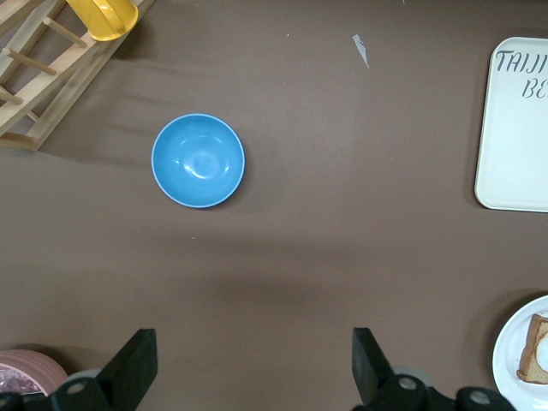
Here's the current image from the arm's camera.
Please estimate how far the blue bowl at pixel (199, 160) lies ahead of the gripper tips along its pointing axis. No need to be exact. Approx. 36 cm.
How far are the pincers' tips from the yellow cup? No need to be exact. Approx. 43 cm.
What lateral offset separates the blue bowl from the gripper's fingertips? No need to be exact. Left by 11 cm.
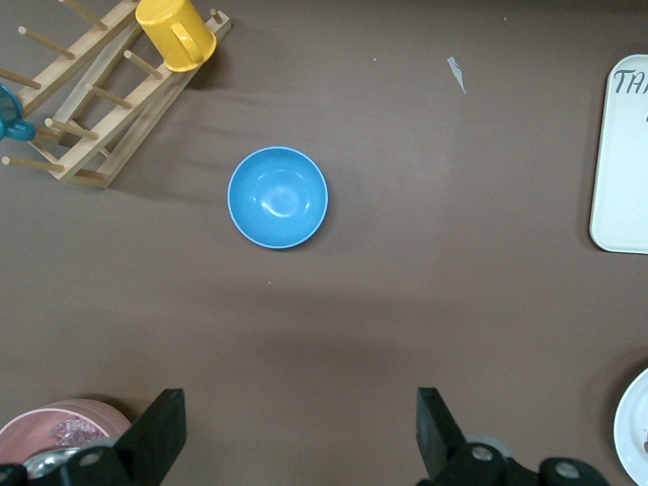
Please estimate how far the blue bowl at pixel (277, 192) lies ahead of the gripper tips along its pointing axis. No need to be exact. Approx. 40 cm.
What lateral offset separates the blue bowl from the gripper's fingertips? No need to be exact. Left by 6 cm.
